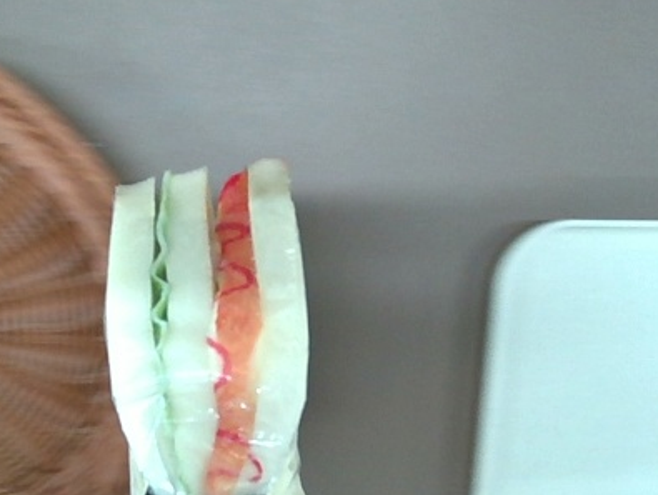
additional distance point (593,480) beyond the sandwich at (214,372): 23.7 cm.
additional distance point (480,287) beyond point (270,454): 21.3 cm.
point (615,150) depth value: 33.5 cm.
viewer distance to point (310,225): 32.9 cm.
range to point (433,55): 32.0 cm.
point (575,9) z-depth: 32.2 cm.
line length the sandwich at (214,372) to point (433,55): 23.5 cm.
point (310,225) to point (593,480) straight line: 21.2 cm.
